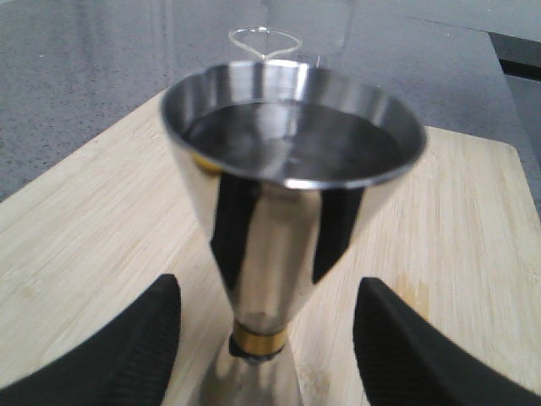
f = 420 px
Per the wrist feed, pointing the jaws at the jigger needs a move up.
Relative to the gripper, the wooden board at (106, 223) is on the left.
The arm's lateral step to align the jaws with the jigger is 5 millimeters to the right.
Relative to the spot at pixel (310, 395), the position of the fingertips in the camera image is higher.
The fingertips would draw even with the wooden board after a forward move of 94 millimeters.
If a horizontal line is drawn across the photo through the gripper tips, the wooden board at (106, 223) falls above it.
